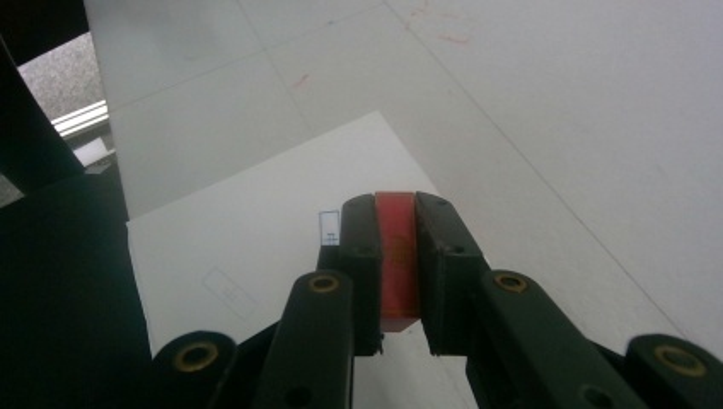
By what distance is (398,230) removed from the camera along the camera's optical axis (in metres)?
0.100

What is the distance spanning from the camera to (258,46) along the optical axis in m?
0.247

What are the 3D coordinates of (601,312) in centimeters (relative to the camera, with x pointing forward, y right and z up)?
(15.4, 10.1, -4.5)

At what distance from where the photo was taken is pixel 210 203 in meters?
0.192

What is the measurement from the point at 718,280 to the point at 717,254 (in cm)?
1.2

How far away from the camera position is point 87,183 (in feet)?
0.687

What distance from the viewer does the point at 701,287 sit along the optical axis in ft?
0.511

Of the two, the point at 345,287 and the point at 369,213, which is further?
the point at 369,213

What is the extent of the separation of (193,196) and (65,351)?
0.088 m

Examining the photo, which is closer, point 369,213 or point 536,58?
point 369,213

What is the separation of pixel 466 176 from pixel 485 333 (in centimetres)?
12.9

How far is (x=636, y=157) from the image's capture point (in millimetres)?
187

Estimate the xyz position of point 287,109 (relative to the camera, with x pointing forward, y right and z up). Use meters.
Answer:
(0.219, -0.043, 0.057)

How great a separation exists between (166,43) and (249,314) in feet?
0.665

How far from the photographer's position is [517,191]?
183 millimetres

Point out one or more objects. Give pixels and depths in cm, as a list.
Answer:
- small printed box (329,227): 18.1 cm
- small red block (396,256): 9.5 cm

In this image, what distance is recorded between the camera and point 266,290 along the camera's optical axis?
0.554 ft

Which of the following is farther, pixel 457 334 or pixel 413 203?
pixel 413 203
